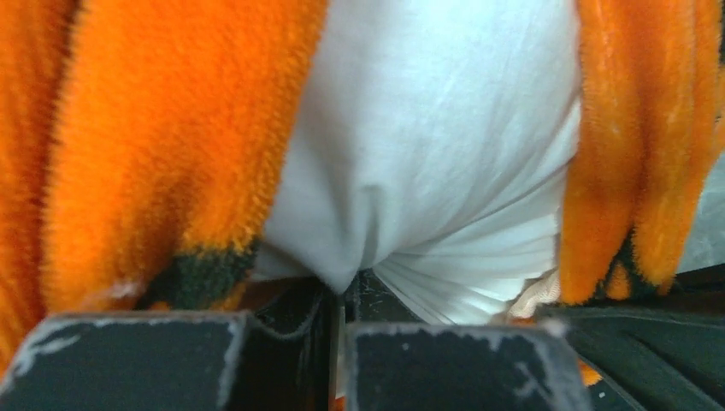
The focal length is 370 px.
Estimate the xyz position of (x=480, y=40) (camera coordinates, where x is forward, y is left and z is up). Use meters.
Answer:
(0.088, -0.029, 0.040)

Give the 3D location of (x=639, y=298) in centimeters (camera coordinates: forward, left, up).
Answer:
(12.2, -9.3, -3.0)

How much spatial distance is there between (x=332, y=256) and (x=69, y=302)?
57 mm

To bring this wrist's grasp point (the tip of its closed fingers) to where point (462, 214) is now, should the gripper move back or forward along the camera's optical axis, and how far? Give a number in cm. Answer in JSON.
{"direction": "back", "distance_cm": 3.7}

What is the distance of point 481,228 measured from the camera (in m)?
0.12

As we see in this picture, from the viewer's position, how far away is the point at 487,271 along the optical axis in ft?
0.43

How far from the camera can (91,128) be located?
2.41 inches

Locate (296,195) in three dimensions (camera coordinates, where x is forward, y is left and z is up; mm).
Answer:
(90, 16, 3)

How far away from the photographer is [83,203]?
0.06 metres

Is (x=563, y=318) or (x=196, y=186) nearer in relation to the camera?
(x=196, y=186)

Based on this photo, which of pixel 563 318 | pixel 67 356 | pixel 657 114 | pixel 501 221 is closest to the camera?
pixel 67 356

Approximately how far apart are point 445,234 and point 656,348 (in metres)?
0.08

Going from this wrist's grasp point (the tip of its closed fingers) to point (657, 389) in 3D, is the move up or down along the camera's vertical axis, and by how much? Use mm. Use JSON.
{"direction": "down", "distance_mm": 45}

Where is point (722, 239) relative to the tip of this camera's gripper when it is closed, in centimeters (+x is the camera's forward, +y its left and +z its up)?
(8.9, -24.2, -0.3)

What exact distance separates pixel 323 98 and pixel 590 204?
8.9cm

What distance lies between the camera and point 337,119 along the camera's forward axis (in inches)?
3.44

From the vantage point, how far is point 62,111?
6.0 centimetres

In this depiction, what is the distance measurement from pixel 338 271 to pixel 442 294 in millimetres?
50

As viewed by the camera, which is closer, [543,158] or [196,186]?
[196,186]

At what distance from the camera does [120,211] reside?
0.214 feet

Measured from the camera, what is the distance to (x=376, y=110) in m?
0.09

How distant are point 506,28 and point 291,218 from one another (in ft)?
0.23

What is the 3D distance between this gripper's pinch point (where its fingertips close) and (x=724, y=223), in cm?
25.8

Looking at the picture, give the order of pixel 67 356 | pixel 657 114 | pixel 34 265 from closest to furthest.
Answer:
pixel 67 356, pixel 34 265, pixel 657 114

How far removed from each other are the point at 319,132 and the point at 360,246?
0.03 metres

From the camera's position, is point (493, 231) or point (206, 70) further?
point (493, 231)

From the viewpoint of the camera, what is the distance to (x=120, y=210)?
0.07m
